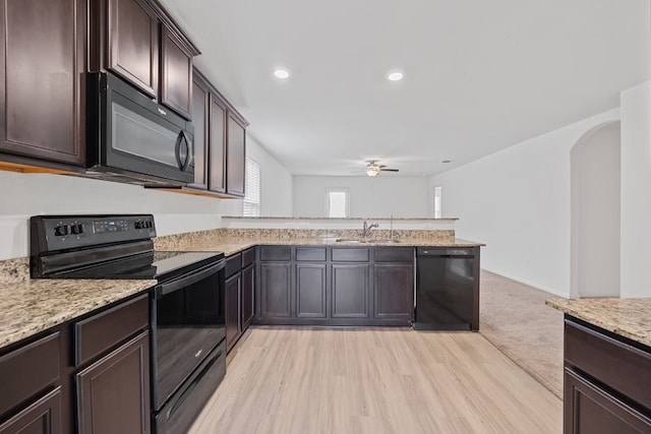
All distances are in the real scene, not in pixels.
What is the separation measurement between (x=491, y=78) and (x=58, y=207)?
3314mm

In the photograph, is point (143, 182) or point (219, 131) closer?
point (143, 182)

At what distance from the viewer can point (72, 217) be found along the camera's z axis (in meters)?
1.71

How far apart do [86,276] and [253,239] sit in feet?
7.85

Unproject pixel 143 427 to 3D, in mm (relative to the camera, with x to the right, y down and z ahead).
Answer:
(-814, 944, 1456)

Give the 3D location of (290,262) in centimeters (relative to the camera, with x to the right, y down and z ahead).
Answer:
(-37, 48, 342)

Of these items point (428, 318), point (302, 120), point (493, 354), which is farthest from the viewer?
point (302, 120)

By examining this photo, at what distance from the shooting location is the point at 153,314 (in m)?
1.51

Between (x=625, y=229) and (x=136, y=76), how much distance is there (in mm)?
4380

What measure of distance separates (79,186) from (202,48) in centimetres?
126

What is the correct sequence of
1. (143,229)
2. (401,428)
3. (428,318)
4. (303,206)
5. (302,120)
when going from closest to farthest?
(401,428)
(143,229)
(428,318)
(302,120)
(303,206)

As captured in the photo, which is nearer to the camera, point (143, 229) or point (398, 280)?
point (143, 229)

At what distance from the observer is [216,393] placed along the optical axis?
2191 mm

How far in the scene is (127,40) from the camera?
1.59m

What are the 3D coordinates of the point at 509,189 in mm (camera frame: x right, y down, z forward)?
(3360, -503, 5941)

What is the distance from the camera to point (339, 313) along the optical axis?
3395 mm

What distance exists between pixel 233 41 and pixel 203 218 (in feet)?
6.11

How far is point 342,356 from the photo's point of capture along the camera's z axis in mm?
2752

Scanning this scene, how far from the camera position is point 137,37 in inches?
66.1

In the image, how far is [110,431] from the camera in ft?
4.05

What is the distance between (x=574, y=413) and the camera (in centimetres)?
119

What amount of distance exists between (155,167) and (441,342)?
111 inches

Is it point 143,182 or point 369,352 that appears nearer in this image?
point 143,182
